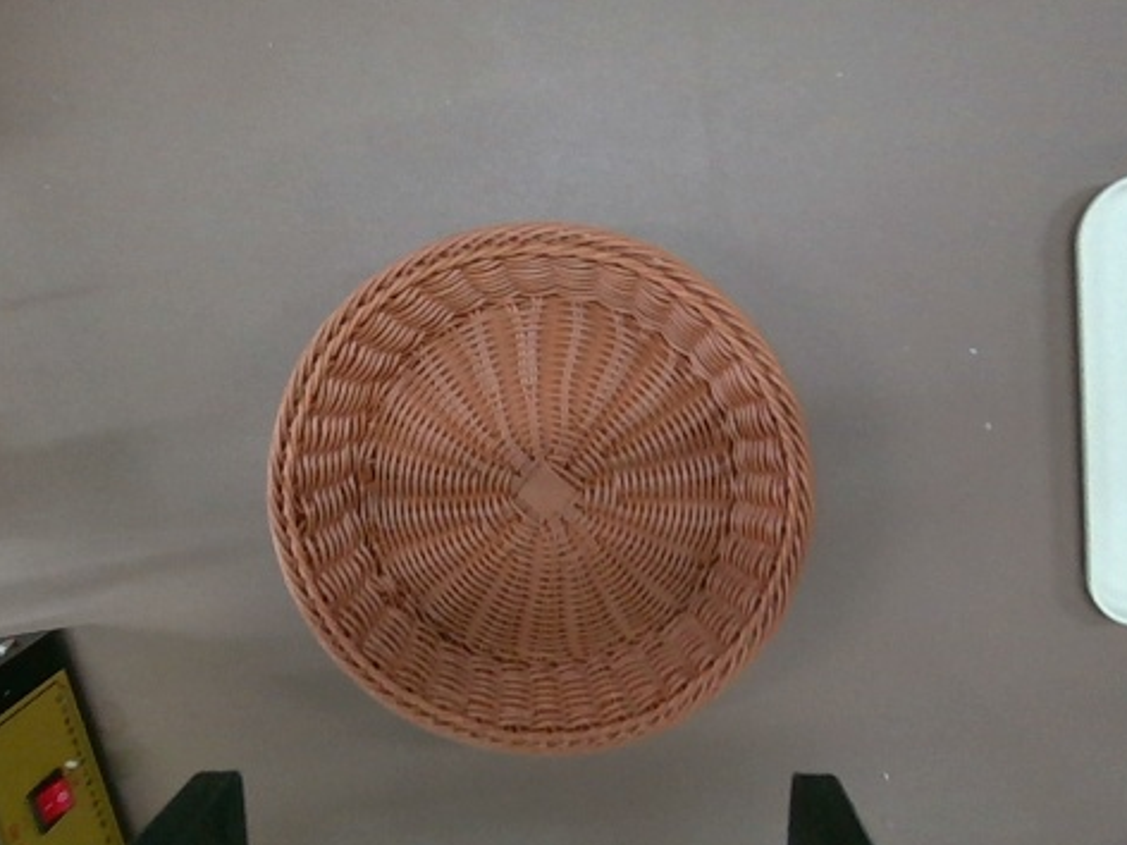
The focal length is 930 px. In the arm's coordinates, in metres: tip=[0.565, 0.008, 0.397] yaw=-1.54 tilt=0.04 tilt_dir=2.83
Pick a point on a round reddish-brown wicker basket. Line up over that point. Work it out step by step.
Round reddish-brown wicker basket: at (543, 454)
Going straight down, the gripper lands at: (576, 452)
Error right in the image ≈ -0.019 m
Error up in the image ≈ 0.000 m
Image right, in the arm's axes = (cos(yaw), sin(yaw)) = (cos(-1.54), sin(-1.54)) = (0.031, -1.000)
Image up, in the arm's axes = (-sin(yaw), cos(yaw)) = (1.000, 0.031)
Move = error right * image right + error up * image up = -0.019 * (0.031, -1.000) + 0.000 * (1.000, 0.031) = (-0.001, 0.019) m
Target = tip + move = (0.565, 0.008) + (-0.001, 0.019) = (0.564, 0.027) m
Distance to move = sqrt((-0.001)^2 + 0.019^2) = 0.019 m
Already lined up (within 0.02 m)? 0.019 < 0.02, so yes
